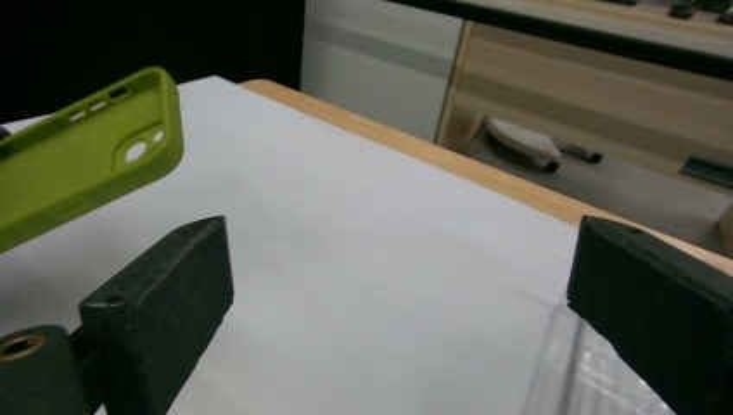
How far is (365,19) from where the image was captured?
4.965ft

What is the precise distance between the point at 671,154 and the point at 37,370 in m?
1.530

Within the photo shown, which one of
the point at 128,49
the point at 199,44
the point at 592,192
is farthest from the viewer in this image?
the point at 592,192

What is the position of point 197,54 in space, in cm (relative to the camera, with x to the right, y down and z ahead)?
(-61.3, -56.5, 137.1)

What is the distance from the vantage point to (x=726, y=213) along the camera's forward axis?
1.630 m

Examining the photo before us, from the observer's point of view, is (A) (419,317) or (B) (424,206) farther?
(B) (424,206)

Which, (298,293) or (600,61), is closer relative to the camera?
(298,293)

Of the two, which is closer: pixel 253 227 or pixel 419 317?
pixel 419 317

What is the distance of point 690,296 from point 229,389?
0.715 ft

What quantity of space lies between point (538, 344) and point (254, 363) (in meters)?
0.193

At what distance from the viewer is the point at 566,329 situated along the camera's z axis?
0.276 metres

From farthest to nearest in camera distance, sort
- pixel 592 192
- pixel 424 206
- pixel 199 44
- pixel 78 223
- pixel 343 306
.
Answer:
pixel 592 192
pixel 199 44
pixel 424 206
pixel 78 223
pixel 343 306

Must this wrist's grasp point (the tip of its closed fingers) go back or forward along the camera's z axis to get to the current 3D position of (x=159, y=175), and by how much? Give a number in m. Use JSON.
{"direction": "forward", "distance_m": 0.063}

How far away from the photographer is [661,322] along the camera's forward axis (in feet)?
0.234

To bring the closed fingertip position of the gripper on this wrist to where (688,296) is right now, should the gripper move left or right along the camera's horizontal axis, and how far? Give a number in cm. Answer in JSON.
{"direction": "right", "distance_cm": 4.8}

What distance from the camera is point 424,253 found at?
0.327 meters

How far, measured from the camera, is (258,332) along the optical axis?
9.60 inches

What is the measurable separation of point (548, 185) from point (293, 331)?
1742 millimetres

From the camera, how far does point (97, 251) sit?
0.282 m

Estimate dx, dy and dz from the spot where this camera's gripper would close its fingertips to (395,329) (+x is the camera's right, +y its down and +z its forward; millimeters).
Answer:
(12, 76, 147)

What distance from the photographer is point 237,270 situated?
285mm

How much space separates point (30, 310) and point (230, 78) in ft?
4.842

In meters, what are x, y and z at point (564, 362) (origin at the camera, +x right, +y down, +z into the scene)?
(0.136, 0.105, 0.253)

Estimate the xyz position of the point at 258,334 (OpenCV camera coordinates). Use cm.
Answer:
(-6.9, 8.2, 24.3)

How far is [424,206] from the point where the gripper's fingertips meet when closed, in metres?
0.277

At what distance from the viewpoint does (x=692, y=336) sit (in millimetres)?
66

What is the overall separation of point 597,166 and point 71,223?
222.1 centimetres
